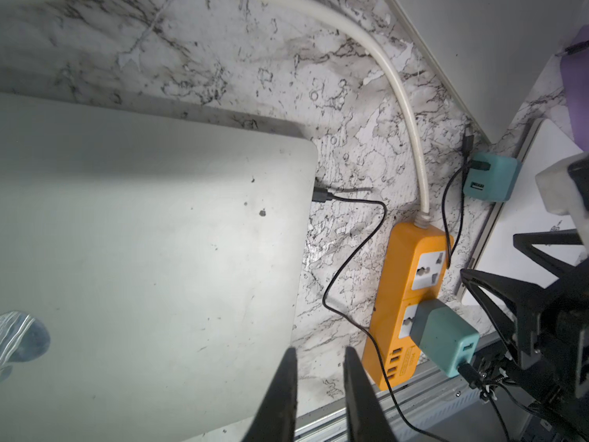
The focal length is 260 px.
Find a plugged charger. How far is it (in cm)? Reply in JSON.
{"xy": [443, 335], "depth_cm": 21.7}
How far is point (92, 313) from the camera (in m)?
0.138
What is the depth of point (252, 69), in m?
0.146
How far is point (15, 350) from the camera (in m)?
0.129
